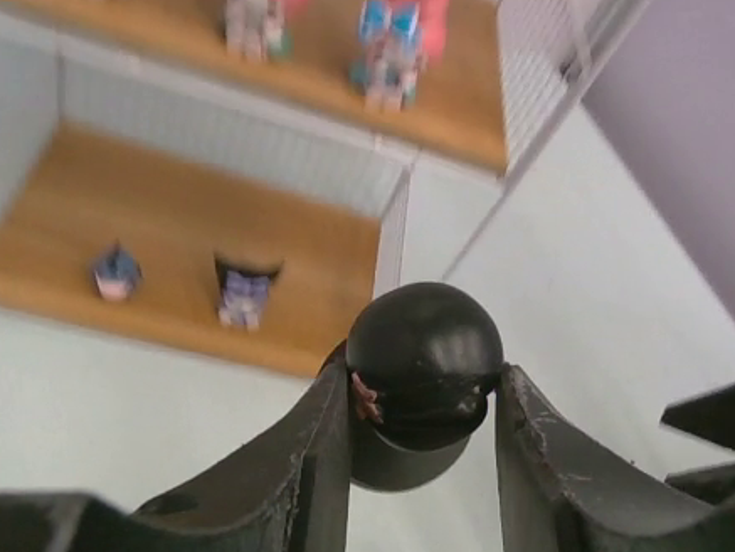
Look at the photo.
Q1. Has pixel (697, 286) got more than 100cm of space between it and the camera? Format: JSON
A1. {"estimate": false}

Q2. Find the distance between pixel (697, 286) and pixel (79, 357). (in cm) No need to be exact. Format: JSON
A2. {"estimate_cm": 68}

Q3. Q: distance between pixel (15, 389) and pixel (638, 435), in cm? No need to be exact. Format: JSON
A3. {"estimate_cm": 52}

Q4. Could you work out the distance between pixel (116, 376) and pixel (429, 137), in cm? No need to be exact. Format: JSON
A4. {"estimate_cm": 28}

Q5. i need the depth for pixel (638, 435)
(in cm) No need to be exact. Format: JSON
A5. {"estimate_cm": 60}

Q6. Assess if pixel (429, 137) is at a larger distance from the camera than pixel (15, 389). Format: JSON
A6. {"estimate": false}

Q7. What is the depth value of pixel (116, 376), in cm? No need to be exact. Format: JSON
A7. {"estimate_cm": 48}

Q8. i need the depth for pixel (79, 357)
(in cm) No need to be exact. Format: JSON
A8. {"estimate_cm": 48}

